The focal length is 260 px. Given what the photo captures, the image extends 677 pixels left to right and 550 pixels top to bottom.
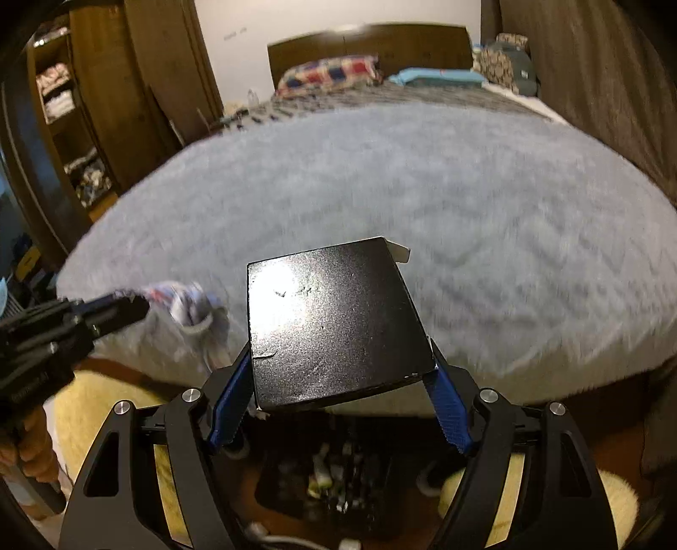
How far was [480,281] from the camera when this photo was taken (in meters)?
0.169

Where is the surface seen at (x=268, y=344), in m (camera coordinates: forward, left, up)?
(0.094, 0.026, -0.025)

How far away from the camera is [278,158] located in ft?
1.367

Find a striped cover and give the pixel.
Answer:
(381,94)

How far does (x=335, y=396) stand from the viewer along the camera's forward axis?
0.267ft

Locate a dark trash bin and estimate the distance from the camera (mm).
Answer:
(334,486), 424 mm

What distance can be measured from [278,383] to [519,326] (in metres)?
0.170

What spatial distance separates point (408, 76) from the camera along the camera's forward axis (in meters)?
1.157

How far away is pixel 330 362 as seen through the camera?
0.088m

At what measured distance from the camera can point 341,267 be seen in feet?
0.369

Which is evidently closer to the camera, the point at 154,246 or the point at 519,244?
the point at 519,244

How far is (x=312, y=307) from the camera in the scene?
102 millimetres

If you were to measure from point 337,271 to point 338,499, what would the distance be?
554mm

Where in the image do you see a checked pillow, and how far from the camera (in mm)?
[330,76], 1228 mm

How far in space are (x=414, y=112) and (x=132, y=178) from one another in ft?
5.020

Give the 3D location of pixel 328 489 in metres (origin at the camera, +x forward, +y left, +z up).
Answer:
(0.420, 0.020, -0.449)

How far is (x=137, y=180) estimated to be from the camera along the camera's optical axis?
1.139 metres

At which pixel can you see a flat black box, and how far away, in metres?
[334, 321], 0.098 metres

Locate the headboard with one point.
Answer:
(372, 42)

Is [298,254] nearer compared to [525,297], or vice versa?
[298,254]

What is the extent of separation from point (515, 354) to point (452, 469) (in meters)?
0.405

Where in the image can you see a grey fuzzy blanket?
[423,190]
